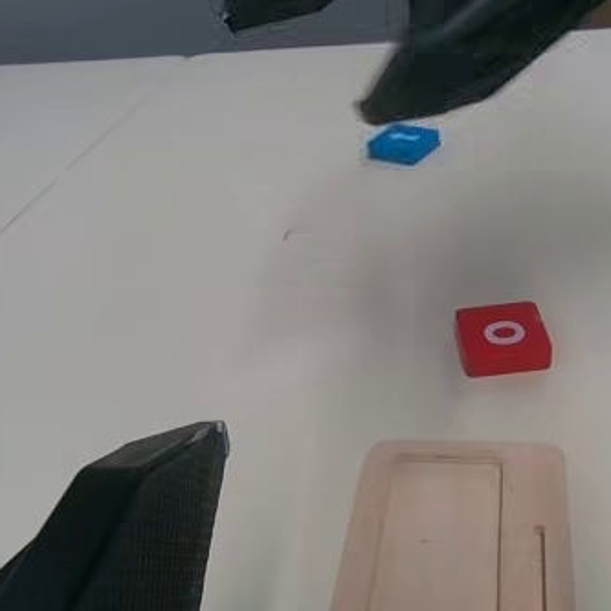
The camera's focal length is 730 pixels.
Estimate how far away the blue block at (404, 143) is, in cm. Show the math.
Physical size ≈ 3.9 cm
Opposite edges: (370, 139), (437, 147)
Size in the image = sqrt((437 - 370)^2 + (147 - 139)^2) = 67 px
Depth = focal length * physical size / size in the image = 730 * 3.9 / 67 = 42.5 cm
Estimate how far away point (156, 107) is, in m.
0.515
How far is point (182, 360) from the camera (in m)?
0.276
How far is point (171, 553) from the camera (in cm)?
8.2
